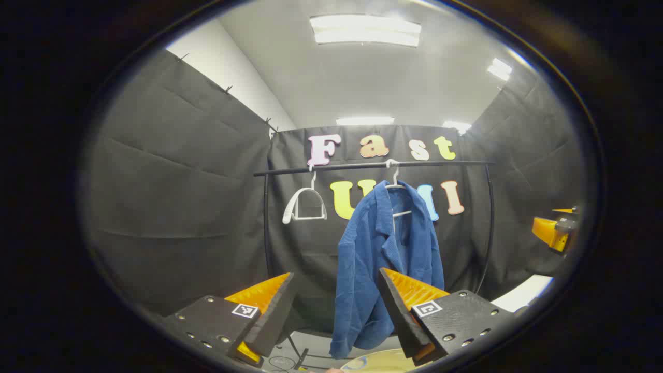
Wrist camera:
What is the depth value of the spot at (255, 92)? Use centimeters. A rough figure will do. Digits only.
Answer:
144
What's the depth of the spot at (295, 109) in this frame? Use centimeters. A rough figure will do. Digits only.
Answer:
246
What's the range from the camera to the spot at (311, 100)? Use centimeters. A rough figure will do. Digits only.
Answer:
224
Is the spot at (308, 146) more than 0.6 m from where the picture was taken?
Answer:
yes
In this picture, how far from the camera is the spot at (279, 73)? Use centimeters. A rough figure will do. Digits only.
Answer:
157
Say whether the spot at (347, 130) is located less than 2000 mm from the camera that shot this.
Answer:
yes
